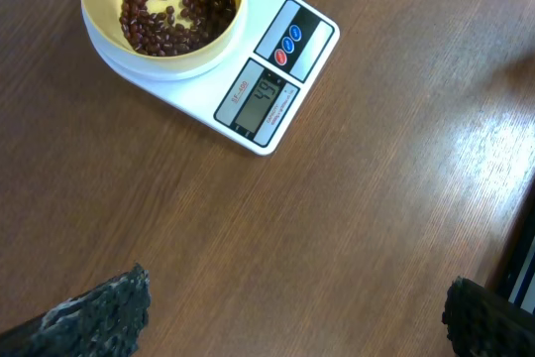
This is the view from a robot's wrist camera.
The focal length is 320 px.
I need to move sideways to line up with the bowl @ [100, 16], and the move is 15.2 centimeters to the left.
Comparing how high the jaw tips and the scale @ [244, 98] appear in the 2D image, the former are lower.
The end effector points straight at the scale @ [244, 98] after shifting 5.4 centimeters to the left and 0.8 centimeters up.
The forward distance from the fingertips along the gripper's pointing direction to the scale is 22.8 centimeters.
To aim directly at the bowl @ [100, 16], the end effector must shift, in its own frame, up.
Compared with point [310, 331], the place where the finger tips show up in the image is higher.
